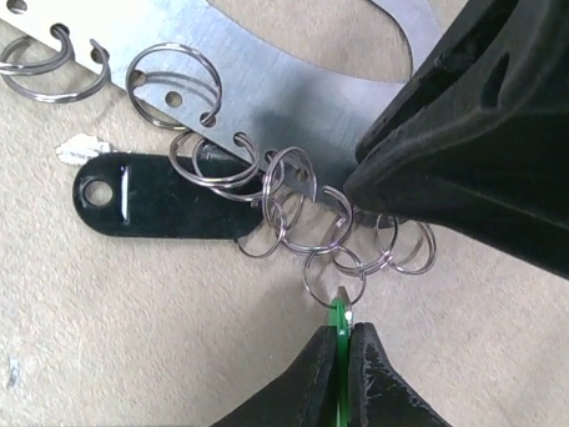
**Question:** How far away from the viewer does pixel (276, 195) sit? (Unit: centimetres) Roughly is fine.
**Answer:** ~16 centimetres

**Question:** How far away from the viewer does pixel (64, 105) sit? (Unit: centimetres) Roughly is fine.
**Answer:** ~15 centimetres

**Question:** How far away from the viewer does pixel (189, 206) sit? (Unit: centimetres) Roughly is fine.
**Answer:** ~15 centimetres

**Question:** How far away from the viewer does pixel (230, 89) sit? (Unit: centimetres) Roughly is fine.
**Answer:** ~16 centimetres

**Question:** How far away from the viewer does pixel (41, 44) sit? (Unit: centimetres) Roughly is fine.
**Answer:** ~15 centimetres

